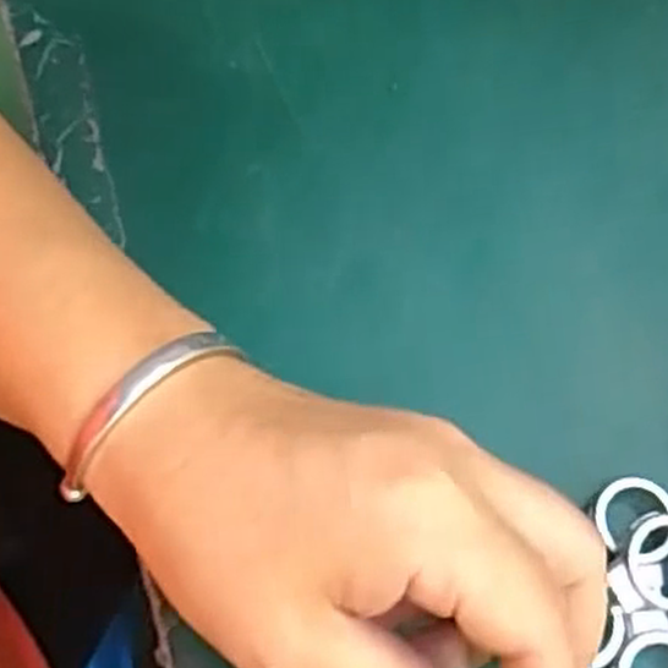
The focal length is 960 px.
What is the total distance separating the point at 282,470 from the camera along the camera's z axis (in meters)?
0.22

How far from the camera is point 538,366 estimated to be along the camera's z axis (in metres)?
0.32

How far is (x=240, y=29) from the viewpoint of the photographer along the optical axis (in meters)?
0.38

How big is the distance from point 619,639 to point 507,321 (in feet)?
0.35

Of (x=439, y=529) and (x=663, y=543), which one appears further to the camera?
(x=663, y=543)

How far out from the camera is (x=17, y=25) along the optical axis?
386mm

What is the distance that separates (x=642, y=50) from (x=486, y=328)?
0.471ft

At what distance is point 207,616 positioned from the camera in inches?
8.90

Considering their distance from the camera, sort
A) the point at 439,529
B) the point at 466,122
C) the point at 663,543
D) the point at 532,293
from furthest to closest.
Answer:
the point at 466,122, the point at 532,293, the point at 663,543, the point at 439,529

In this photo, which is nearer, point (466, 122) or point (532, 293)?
point (532, 293)

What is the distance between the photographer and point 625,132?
1.187ft

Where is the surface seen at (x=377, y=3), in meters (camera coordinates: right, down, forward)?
(0.018, -0.137, 0.387)

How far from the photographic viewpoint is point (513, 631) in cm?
21.6

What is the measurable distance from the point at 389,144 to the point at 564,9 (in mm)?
103

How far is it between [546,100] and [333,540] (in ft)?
0.74

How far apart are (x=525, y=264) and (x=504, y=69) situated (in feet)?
0.30

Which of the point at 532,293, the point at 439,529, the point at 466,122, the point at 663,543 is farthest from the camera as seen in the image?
the point at 466,122

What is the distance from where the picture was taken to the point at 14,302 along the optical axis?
24.3 centimetres

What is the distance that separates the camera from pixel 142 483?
0.23 m

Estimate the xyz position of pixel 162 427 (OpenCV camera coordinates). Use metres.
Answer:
(-0.039, 0.021, 0.230)

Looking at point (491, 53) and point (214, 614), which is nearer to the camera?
point (214, 614)

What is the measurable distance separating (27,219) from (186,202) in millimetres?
91

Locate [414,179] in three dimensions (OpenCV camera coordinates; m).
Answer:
(0.030, -0.058, 0.354)
